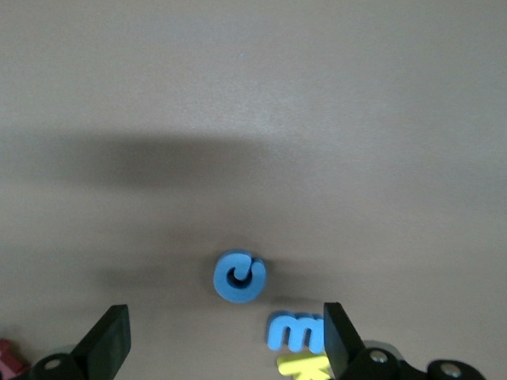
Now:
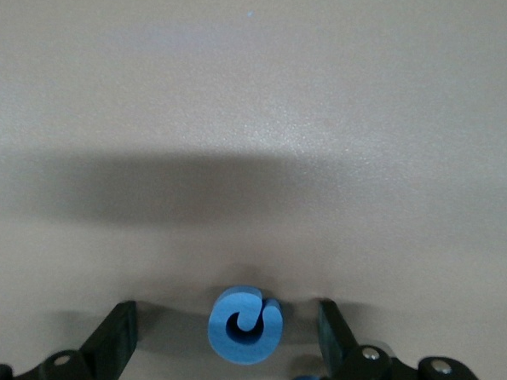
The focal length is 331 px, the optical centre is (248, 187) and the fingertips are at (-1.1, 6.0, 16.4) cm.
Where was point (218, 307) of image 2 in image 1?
[220, 264]
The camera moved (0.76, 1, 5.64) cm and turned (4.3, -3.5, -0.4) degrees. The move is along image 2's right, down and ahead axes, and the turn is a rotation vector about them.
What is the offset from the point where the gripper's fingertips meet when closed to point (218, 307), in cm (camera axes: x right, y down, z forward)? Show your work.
In image 1: (220, 264)
Lens distortion: small
With the camera's turn undone = (220, 264) rotated by (-4.3, 3.5, 0.4) degrees = (239, 290)
Parallax in x = 239 - 218 = 21 px
Pixels from centre = 239 - 248 = -9 px
Depth = (focal length * move right - pixels from centre * move ahead) / parallax = (331 * 0.76 - (-9) * 5.64) / 21 = (251.56 - (-50.76)) / 21 = 302.32 / 21 = 14.4 cm
Right of the camera = (x - centre x) * depth / focal length = (218 - 248) * 14.4 / 331 = -1.3 cm
Down from the camera = (y - centre y) * depth / focal length = (307 - 187) * 14.4 / 331 = 5.2 cm
Offset = (right, down, depth) - fingertips = (-1.3, 5.2, 14.4) - (-1.1, 6.0, 16.4) = (-0.2, -0.8, -2.0) cm
If I closed now, would that point be between the fingertips? yes
